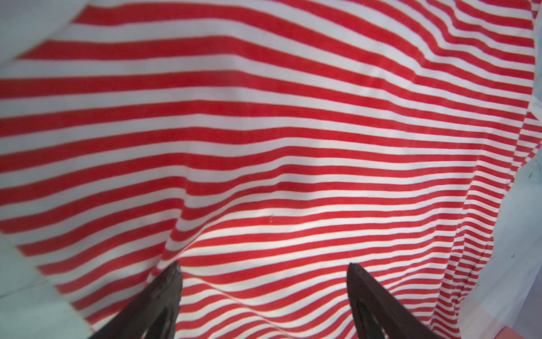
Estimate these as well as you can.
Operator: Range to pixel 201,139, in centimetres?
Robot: I'd estimate 9 cm.
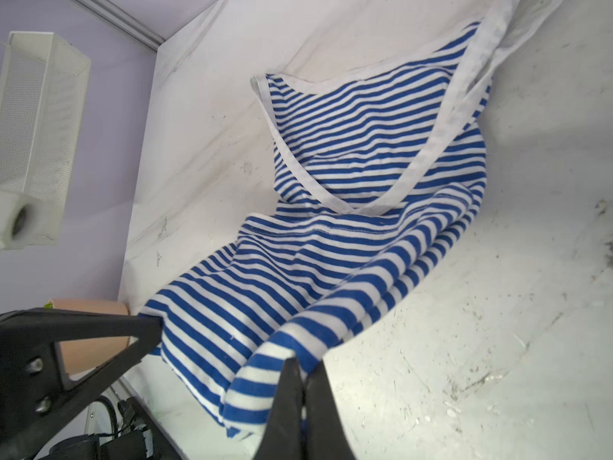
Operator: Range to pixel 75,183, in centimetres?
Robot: I'd estimate 54 cm.
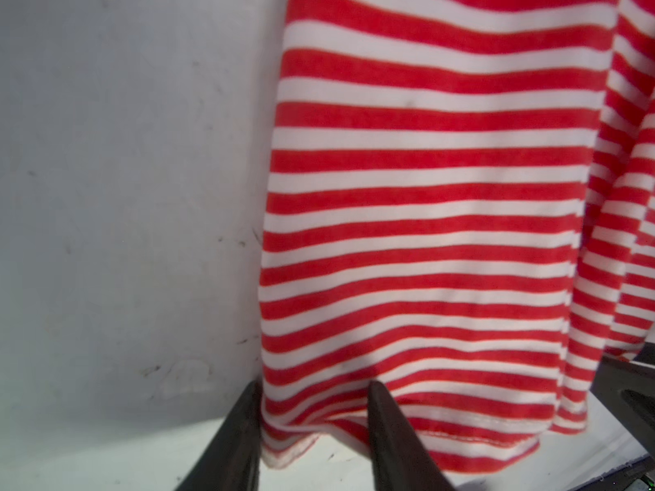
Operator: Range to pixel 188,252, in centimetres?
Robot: I'd estimate 7 cm.
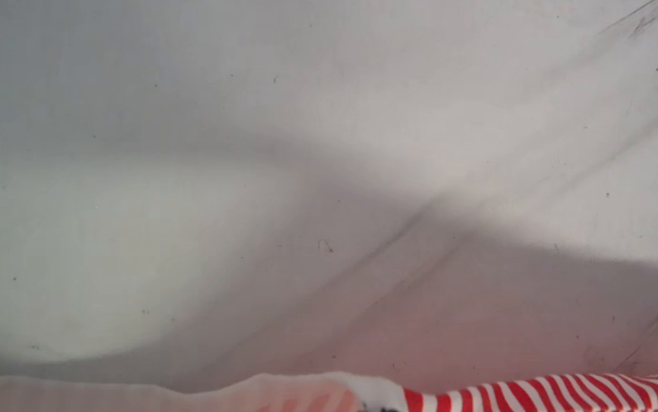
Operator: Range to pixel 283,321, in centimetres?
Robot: I'd estimate 17 cm.
